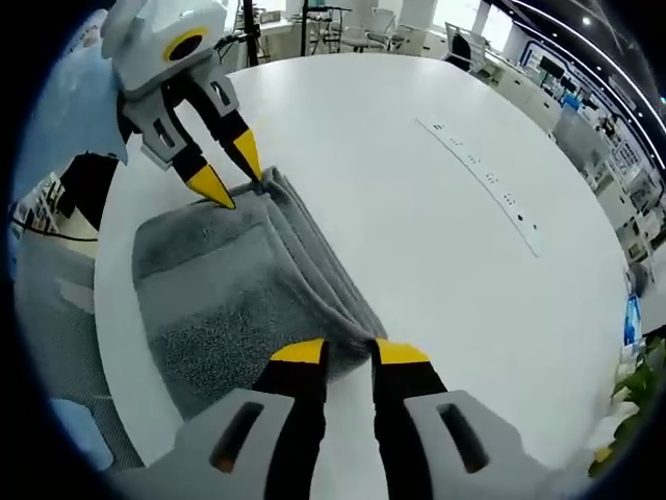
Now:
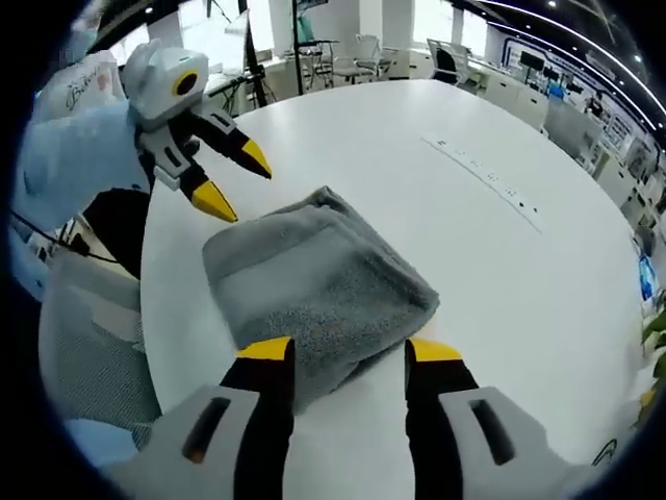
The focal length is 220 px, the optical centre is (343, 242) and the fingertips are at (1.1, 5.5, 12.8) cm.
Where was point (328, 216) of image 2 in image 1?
[262, 211]
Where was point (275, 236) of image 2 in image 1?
[197, 234]
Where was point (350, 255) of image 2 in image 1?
[268, 270]
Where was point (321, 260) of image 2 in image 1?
[236, 273]
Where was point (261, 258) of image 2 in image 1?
[181, 260]
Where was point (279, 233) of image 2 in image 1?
[202, 231]
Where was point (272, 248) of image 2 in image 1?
[193, 248]
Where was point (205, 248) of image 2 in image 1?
[135, 238]
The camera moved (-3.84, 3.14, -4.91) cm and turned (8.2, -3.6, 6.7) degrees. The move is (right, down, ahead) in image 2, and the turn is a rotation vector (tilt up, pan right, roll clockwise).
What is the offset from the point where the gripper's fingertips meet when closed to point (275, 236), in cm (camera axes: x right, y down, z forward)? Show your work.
Same point in image 1: (197, 234)
Lens distortion: too large to triangulate
Estimated depth: about 19.7 cm
Right of the camera: about -6.3 cm
Down from the camera: about -0.5 cm
Offset = (right, down, depth) - fingertips = (-6.3, -0.5, 19.7) - (1.1, 5.5, 12.8) = (-7.4, -6.0, 6.9) cm
Is that point where the fingertips would close? no
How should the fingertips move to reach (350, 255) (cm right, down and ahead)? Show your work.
Same point in image 1: (268, 270)
Lens distortion: small
With the camera's turn undone = (268, 270) rotated by (-8.2, 3.6, -6.7) degrees = (287, 310)
Shift in x = 287 - 350 = -63 px
Pixels from centre = 287 - 343 = -56 px
Depth = (focal length * move right - pixels from centre * move ahead) / shift = (220 * (-3.84) - (-56) * (-4.91)) / (-63) = (-844.8 - 274.96) / (-63) = -1119.76 / (-63) = 17.8 cm
Right of the camera = (x - centre x) * depth / focal length = (350 - 343) * 17.8 / 220 = 0.6 cm
Down from the camera = (y - centre y) * depth / focal length = (255 - 242) * 17.8 / 220 = 1.1 cm
Offset = (right, down, depth) - fingertips = (0.6, 1.1, 17.8) - (1.1, 5.5, 12.8) = (-0.5, -4.4, 5.0) cm
Is that point where the fingertips would close? no
